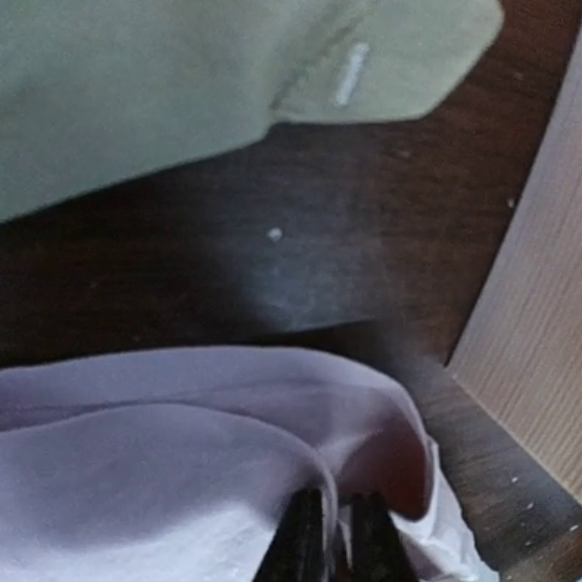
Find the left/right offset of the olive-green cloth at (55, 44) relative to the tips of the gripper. 1.3 in left.
